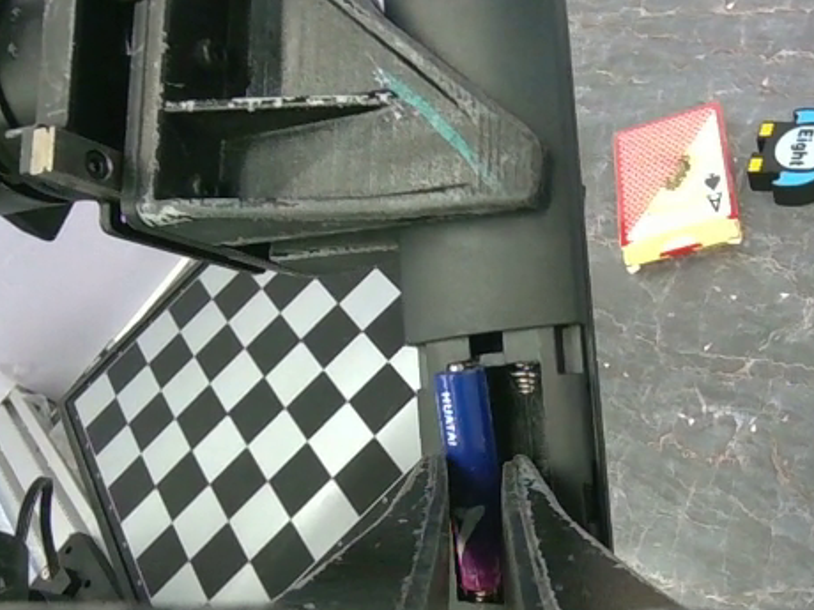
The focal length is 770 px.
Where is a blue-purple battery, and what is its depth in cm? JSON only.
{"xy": [460, 386], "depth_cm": 14.3}
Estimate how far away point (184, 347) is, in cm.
57.2
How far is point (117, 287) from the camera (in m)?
0.715
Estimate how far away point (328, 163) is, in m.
0.157
